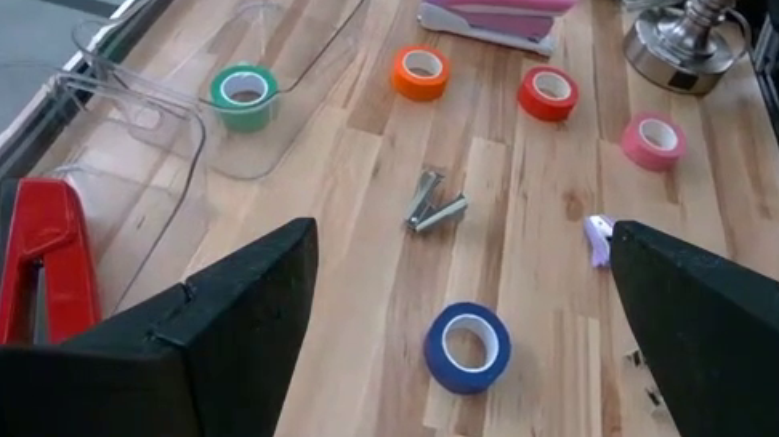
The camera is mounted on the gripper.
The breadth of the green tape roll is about 5.6 centimetres.
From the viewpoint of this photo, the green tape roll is 48.8 centimetres away.
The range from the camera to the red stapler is 32.7 centimetres.
